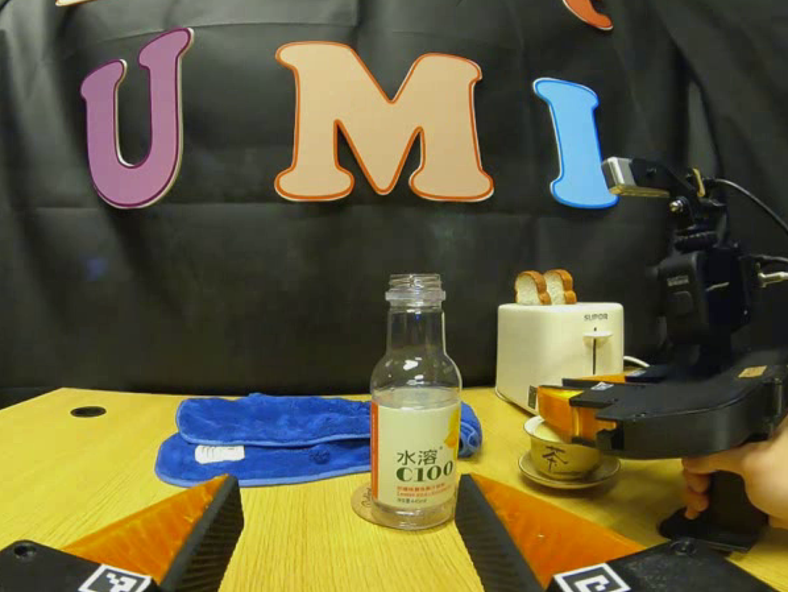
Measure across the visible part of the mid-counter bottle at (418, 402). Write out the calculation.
True size ~ 6.5 cm
Edge pixels: (371, 397), (463, 407)
Size in the image = sqrt((463 - 371)**2 + (407 - 397)**2) = 93 px
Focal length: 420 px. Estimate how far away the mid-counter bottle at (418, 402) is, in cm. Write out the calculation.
Depth = focal length * true size / size in the image = 420 * 6.5 / 93 = 29.4 cm
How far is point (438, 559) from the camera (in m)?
0.23
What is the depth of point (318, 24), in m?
0.61
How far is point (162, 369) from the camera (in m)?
0.67
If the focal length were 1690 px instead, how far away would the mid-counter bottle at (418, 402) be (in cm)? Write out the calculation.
Depth = focal length * true size / size in the image = 1690 * 6.5 / 93 = 118.1 cm
